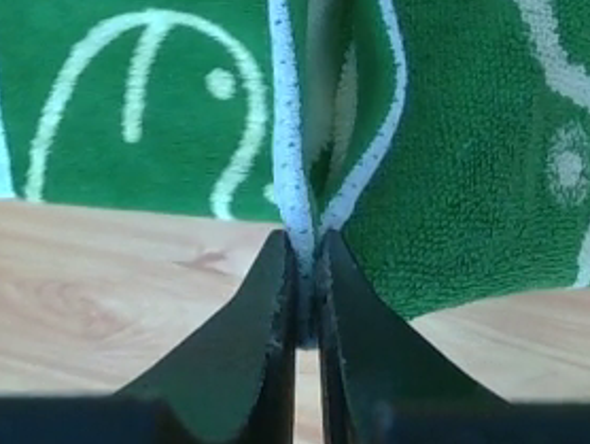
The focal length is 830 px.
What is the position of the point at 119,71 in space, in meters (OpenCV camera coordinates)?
(-0.068, -0.059, 0.319)

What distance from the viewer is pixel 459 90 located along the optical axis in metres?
0.218

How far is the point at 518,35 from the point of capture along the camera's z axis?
225 mm

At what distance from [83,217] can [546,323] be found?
200mm

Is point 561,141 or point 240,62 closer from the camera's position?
point 561,141

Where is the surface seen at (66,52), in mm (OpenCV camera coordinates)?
(-90, -67, 321)

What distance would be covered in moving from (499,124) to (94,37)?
16.8 cm

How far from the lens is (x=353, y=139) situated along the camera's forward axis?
0.156 meters

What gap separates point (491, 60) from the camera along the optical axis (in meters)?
0.222

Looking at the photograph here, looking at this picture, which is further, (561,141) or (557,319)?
(557,319)

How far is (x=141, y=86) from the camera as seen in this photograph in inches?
12.55

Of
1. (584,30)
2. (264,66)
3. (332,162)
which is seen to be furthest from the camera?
(264,66)

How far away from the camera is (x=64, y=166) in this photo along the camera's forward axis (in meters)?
0.346

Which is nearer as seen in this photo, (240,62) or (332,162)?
(332,162)

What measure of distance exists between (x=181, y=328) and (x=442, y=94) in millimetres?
202

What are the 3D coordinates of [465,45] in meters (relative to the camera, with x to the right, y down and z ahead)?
(0.047, -0.048, 0.220)

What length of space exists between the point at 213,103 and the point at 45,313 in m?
0.150

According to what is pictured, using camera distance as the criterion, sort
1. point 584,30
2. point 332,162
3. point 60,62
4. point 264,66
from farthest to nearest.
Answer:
1. point 60,62
2. point 264,66
3. point 584,30
4. point 332,162

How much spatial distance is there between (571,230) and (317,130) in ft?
0.411

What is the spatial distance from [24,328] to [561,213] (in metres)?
0.272

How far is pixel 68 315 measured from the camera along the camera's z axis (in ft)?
1.294

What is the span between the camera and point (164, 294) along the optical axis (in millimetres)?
372

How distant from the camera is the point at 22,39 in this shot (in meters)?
0.322
